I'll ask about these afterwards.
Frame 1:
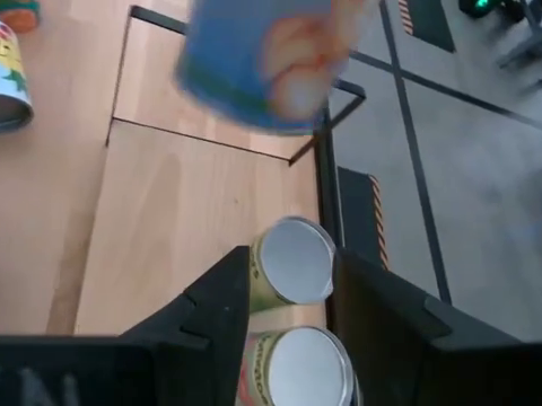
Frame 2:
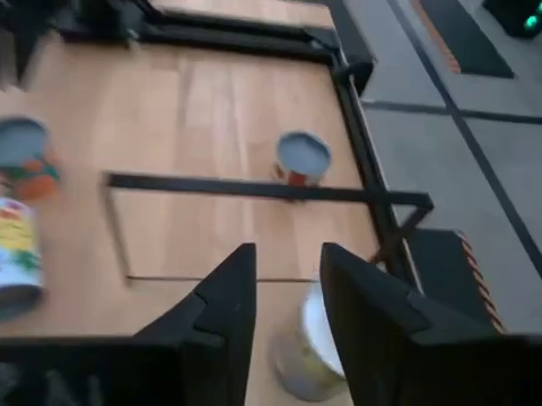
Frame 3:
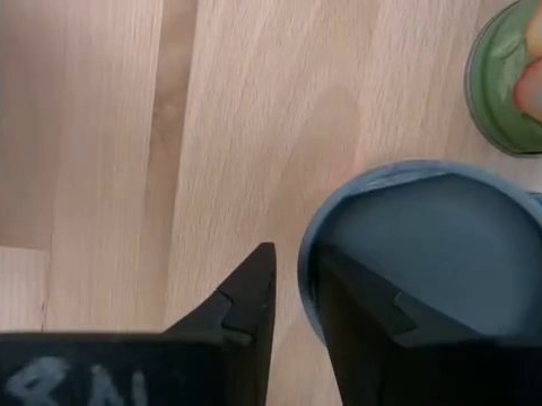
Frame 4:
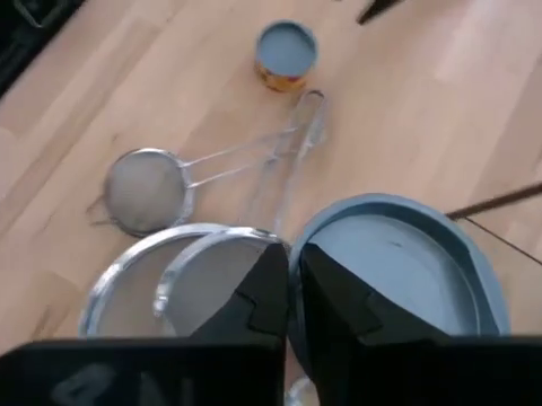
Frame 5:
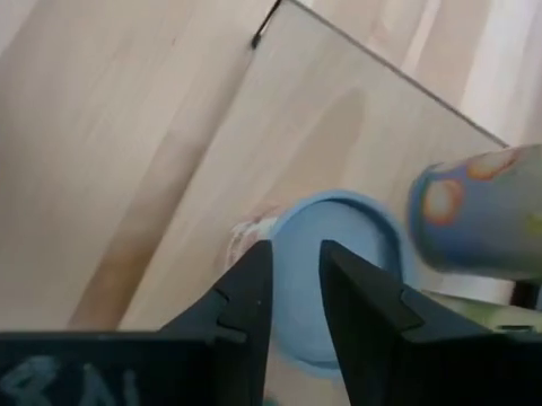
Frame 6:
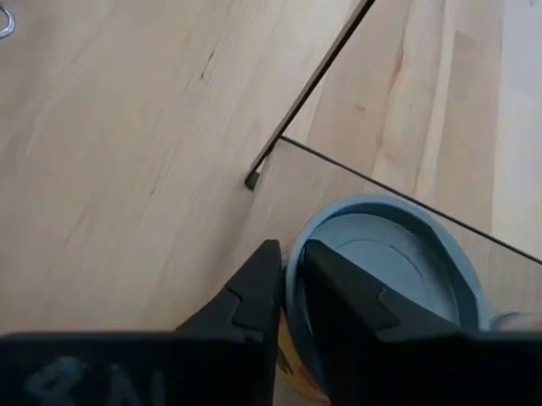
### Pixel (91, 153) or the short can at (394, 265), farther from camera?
pixel (91, 153)

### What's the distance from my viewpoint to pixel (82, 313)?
0.16 meters

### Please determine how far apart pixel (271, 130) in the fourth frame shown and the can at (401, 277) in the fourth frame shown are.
0.29 meters

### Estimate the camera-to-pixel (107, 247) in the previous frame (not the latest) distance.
0.19 meters

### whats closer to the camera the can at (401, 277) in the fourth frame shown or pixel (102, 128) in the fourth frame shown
the can at (401, 277) in the fourth frame shown

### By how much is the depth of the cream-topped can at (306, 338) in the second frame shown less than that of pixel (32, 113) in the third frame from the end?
0.15 meters

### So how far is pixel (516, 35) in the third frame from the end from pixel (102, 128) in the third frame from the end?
0.48 meters

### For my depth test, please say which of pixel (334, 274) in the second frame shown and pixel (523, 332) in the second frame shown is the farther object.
pixel (523, 332) in the second frame shown

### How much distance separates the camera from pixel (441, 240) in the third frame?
0.10 meters

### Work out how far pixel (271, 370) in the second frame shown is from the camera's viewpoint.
0.29 meters

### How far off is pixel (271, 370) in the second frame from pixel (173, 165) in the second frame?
0.26 meters

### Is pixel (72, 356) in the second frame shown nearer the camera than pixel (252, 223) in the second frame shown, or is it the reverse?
pixel (72, 356) in the second frame shown

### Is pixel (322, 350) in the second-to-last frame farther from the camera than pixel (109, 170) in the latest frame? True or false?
false

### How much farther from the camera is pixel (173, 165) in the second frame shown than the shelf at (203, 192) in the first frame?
0.07 meters

